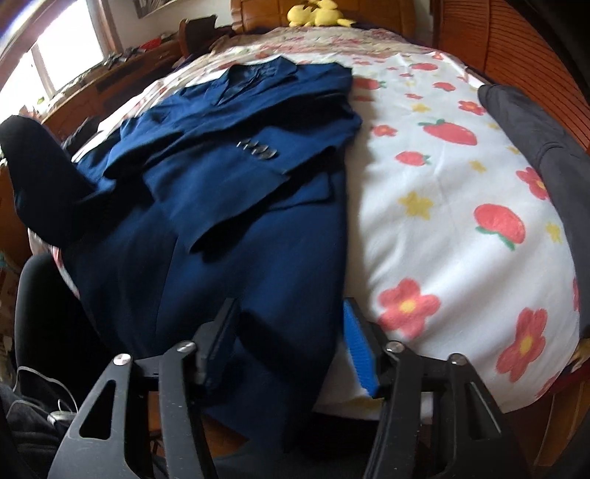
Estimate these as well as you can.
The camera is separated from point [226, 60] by 599 mm.
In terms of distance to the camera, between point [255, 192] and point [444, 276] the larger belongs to point [255, 192].
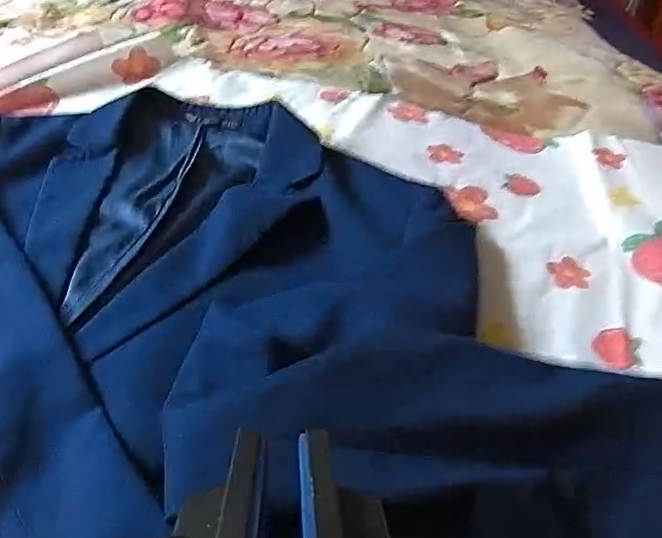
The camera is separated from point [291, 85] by 571 mm.
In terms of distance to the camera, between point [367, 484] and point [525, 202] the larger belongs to point [525, 202].
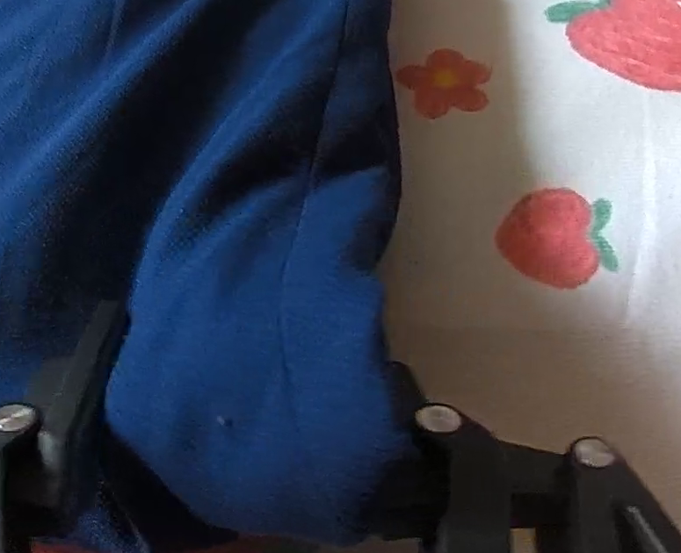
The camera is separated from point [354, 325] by 104 mm.
